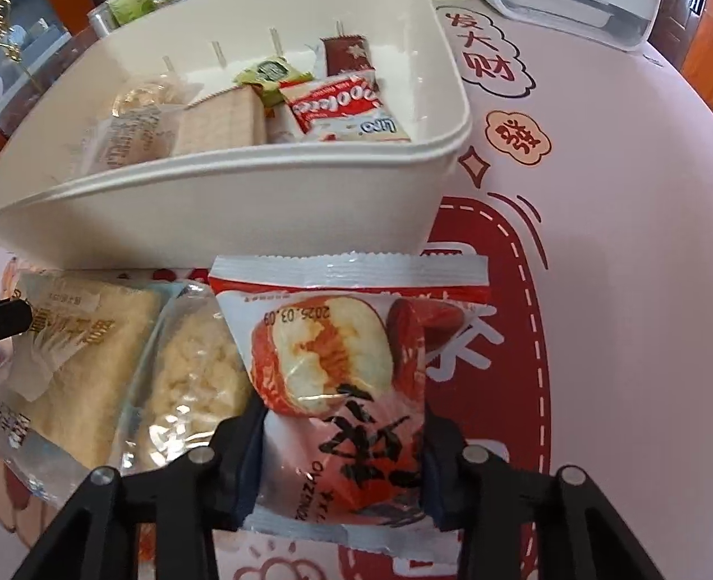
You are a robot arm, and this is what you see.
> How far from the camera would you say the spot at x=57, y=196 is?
The spot at x=57, y=196 sits 99 millimetres from the camera.
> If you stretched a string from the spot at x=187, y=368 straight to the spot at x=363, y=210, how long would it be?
Measured point to point, the spot at x=187, y=368 and the spot at x=363, y=210 are 89 millimetres apart.
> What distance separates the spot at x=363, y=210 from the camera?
The z-distance from the camera to the spot at x=363, y=210 is 112 millimetres.
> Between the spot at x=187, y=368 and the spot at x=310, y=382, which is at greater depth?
Comparing the spot at x=187, y=368 with the spot at x=310, y=382, the object at greater depth is the spot at x=187, y=368.
